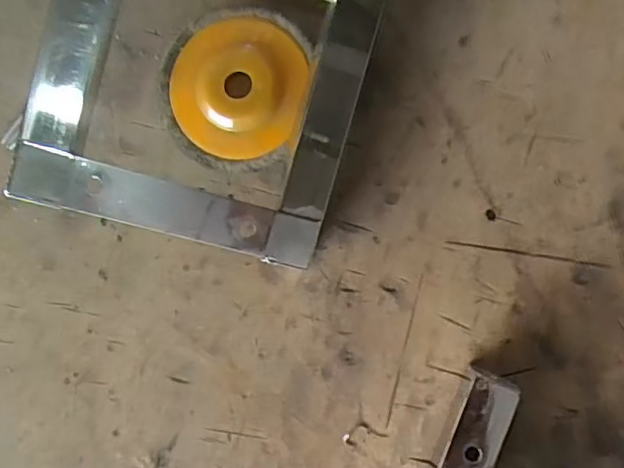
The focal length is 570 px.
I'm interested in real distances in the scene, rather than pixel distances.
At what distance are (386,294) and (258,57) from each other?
0.503 ft

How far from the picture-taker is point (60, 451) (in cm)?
33.9

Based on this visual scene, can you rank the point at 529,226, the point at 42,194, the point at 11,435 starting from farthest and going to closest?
the point at 11,435 → the point at 529,226 → the point at 42,194

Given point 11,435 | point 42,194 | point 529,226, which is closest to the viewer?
point 42,194

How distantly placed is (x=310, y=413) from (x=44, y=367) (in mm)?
161

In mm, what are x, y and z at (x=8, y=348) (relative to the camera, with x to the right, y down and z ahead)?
(-184, 69, 347)

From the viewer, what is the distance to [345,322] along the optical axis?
0.33m

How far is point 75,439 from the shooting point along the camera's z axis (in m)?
0.34

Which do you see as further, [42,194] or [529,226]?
[529,226]

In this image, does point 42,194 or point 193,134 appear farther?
point 193,134

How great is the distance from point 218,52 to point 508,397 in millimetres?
245

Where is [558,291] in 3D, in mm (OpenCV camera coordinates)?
(135, 32, 313)

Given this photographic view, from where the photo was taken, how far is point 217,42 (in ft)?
1.07

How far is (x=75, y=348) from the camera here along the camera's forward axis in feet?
1.13

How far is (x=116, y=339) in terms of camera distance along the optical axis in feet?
1.12

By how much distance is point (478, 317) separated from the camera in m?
0.32

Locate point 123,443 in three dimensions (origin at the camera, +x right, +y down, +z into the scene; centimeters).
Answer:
(-11.0, 12.2, 33.5)

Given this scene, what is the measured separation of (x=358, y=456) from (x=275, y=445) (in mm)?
48

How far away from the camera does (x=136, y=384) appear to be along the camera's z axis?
13.35 inches

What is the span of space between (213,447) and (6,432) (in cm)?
12.9

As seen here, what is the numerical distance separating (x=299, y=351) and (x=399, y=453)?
7.9 cm

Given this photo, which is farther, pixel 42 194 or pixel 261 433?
pixel 261 433

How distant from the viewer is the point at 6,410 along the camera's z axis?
34.7cm
